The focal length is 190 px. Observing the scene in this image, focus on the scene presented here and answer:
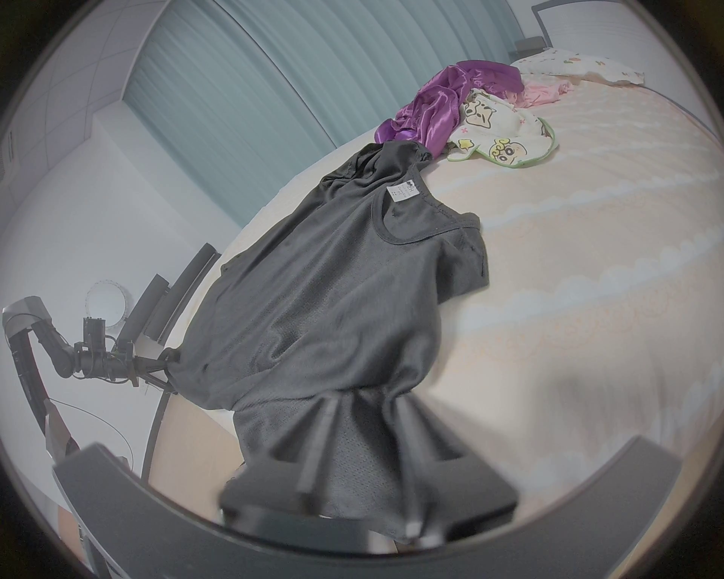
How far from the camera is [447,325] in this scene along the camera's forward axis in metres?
0.110

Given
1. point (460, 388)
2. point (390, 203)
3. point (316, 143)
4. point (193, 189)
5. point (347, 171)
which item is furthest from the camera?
point (193, 189)

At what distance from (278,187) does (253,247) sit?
5.715 feet

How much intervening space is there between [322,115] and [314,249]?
161.9 centimetres

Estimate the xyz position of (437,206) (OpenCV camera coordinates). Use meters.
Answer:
(0.071, -0.078, 0.166)

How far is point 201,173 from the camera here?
162.1cm

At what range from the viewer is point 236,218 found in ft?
7.038

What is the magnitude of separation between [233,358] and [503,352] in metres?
0.256

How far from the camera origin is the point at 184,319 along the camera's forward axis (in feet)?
1.715

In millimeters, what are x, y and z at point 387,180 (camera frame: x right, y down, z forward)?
(37, -152, 248)

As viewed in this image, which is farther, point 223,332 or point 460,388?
point 223,332

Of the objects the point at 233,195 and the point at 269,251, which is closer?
the point at 269,251

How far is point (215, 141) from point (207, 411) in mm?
2344

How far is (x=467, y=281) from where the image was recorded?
0.345 ft

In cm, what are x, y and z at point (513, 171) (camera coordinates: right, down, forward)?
(14.9, -11.7, 14.3)

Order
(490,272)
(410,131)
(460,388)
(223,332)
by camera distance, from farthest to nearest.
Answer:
(410,131)
(223,332)
(490,272)
(460,388)

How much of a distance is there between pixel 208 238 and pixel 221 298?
2.231 m

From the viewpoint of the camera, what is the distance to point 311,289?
173mm

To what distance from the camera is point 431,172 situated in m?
0.215

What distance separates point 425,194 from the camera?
7.30 inches

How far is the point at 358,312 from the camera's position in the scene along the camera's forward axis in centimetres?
14.3

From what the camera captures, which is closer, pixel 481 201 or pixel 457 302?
pixel 457 302

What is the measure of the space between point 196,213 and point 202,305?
219.4cm
